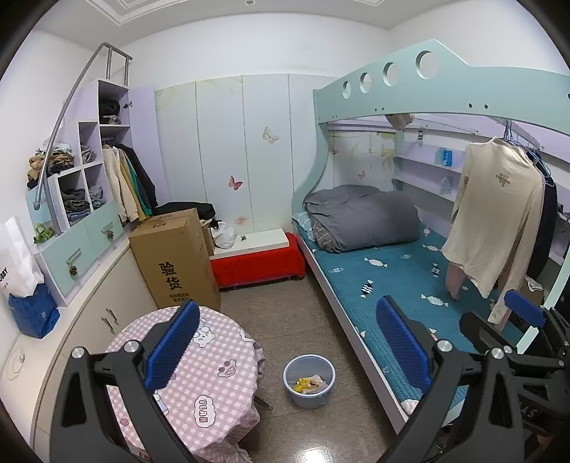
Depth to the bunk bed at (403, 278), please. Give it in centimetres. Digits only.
121
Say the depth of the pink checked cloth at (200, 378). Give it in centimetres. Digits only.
48
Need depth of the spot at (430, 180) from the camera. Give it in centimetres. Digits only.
163
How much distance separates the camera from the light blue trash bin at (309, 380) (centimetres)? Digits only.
102
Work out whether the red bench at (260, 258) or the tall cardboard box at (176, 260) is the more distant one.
red bench
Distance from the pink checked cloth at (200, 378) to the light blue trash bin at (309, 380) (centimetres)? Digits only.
76
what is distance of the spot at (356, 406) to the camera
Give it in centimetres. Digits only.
88
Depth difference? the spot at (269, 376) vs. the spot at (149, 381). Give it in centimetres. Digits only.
107
